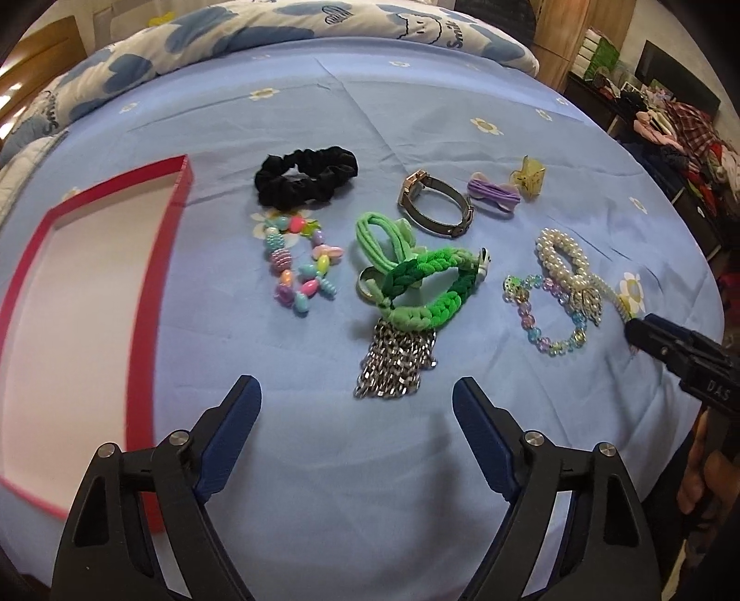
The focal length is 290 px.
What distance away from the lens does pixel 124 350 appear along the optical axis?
5.21 inches

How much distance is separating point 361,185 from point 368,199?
1.9 cm

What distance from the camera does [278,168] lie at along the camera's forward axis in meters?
0.203

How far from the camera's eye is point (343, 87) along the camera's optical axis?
342mm

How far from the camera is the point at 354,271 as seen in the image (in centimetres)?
17.4

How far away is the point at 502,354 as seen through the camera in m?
0.151

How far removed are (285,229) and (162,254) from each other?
8.8cm

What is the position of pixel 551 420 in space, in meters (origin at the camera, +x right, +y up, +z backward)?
(0.112, -0.067, -0.127)

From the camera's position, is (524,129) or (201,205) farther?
(524,129)

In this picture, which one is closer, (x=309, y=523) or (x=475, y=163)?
(x=309, y=523)

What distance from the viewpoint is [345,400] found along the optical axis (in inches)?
5.23

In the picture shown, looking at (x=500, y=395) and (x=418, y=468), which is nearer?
(x=418, y=468)

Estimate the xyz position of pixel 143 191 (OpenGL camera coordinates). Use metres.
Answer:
(-0.211, 0.111, -0.206)

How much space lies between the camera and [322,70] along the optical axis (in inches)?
15.38

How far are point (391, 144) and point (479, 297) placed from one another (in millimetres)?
190

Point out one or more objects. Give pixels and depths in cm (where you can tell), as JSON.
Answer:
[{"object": "green braided bracelet", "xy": [429, 287]}, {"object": "red-rimmed box lid", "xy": [175, 194], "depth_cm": 17.6}, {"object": "folded quilt", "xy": [277, 36]}, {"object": "watch", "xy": [434, 203], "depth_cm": 21.9}, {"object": "purple hair tie", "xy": [492, 197]}, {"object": "colourful bead bracelet", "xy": [301, 263]}]

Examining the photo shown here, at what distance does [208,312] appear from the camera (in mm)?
152

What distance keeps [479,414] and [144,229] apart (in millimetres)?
260
